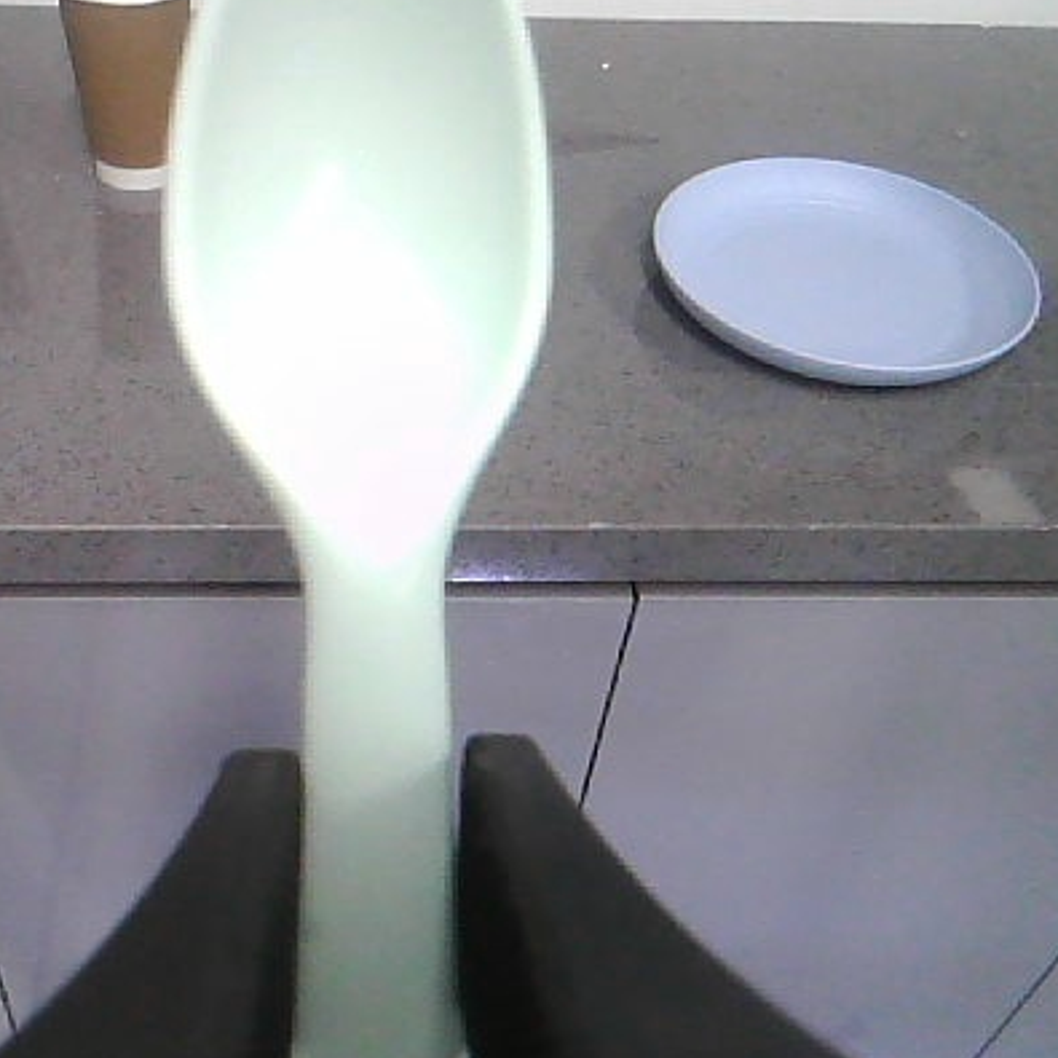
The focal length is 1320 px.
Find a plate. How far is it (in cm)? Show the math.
Pixel: (845, 274)
Edges: (655, 234), (1038, 311)
Span in the image = sqrt((1038 - 655)^2 + (311 - 234)^2) = 391 px
Physical span ≈ 22.1 cm
Depth = focal length * physical span / span in the image = 1320 * 22.1 / 391 = 74.6 cm
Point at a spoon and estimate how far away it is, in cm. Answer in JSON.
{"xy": [357, 207], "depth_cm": 15.7}
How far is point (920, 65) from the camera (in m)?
1.05
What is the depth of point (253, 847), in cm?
9.5
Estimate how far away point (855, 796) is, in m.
0.85
